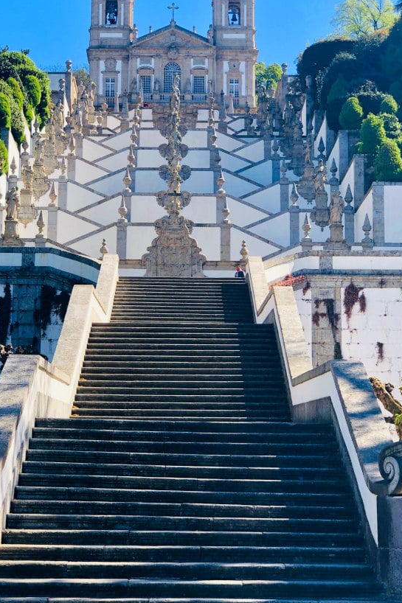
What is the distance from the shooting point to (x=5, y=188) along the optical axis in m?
37.7

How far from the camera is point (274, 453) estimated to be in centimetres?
1123

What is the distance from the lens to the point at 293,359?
1361 cm

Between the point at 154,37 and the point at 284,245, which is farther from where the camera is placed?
the point at 154,37

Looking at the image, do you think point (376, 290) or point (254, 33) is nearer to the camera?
point (376, 290)

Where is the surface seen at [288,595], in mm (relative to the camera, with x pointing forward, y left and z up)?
(8640, -707, -2388)

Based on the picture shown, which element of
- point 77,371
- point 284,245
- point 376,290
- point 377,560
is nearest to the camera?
point 377,560

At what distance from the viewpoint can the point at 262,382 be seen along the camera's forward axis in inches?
549

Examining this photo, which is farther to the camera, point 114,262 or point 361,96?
point 361,96

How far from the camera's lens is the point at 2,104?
129 ft

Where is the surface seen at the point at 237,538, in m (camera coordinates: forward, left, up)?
(9.50, -0.33, -2.12)

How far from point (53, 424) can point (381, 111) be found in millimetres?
32149

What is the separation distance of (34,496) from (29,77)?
1556 inches

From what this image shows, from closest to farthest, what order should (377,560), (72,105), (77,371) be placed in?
(377,560) → (77,371) → (72,105)

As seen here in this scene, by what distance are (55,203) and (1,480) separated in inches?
1108

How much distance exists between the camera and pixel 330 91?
47292mm

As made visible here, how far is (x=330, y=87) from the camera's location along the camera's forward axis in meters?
48.1

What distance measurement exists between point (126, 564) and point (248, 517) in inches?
58.4

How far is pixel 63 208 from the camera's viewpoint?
1457 inches

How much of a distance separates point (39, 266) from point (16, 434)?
28.0 feet

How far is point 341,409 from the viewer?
10871 mm

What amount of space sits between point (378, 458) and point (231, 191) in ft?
103

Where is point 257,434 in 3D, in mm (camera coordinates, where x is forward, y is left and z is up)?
(11548, -609, -1447)
